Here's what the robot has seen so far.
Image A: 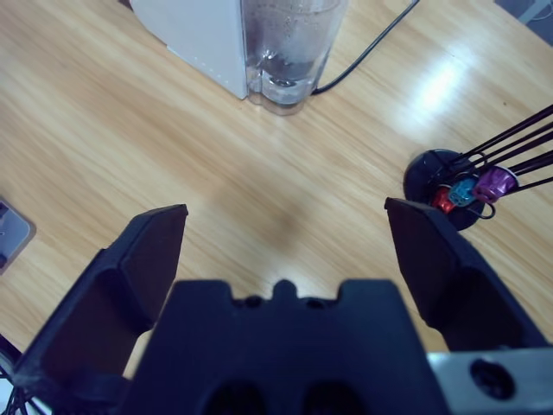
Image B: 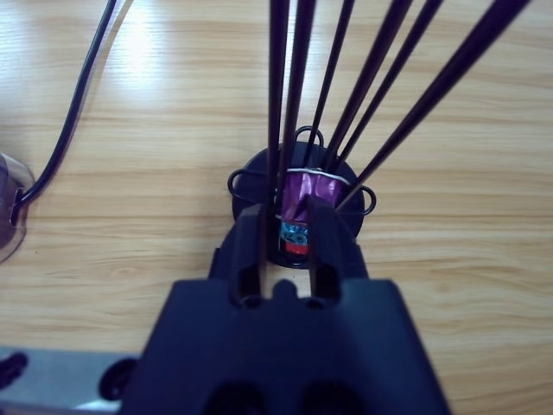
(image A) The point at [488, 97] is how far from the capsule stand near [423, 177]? The distance from the capsule stand near [423, 177] to the point at [488, 97] is 0.184 metres.
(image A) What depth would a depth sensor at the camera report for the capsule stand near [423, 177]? The camera is separated from the capsule stand near [423, 177] by 0.330 metres.
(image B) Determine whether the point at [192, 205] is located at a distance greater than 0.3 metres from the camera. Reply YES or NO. NO
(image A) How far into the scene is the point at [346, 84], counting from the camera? The point at [346, 84] lies at roughly 0.355 metres from the camera.
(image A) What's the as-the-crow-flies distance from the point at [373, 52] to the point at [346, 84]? The 3D distance between the point at [373, 52] and the point at [346, 84] comes to 0.069 metres.
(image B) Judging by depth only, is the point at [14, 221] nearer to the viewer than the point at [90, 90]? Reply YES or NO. YES
